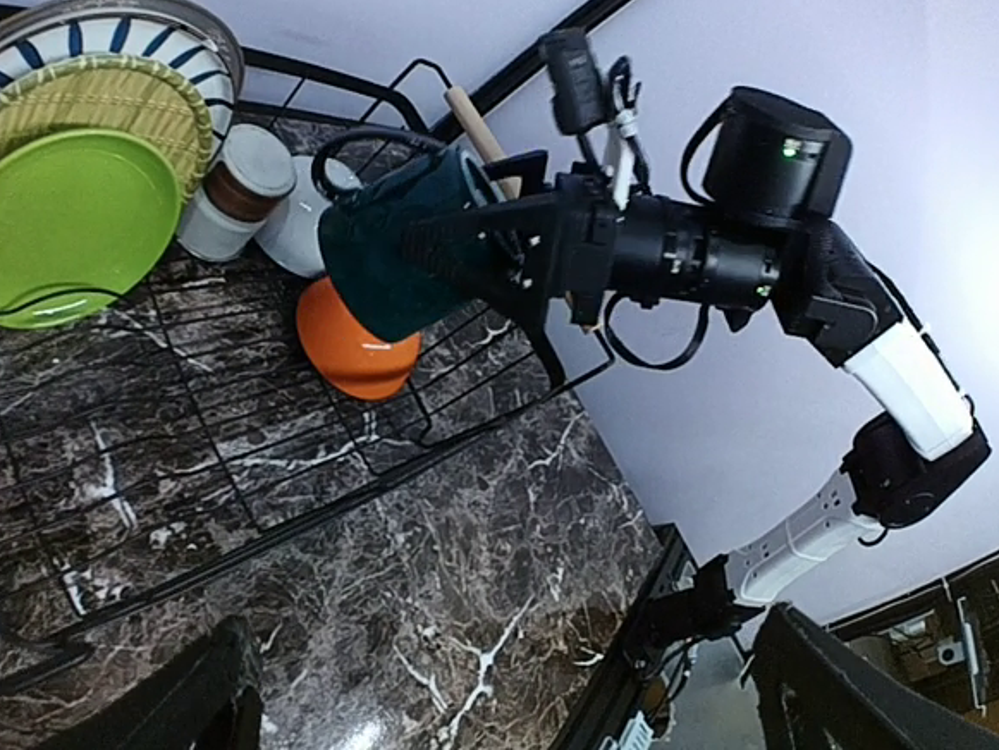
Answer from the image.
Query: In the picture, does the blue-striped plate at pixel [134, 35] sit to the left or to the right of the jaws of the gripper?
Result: left
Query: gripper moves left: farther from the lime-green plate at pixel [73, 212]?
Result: No
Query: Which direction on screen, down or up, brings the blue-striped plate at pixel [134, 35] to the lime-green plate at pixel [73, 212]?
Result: down
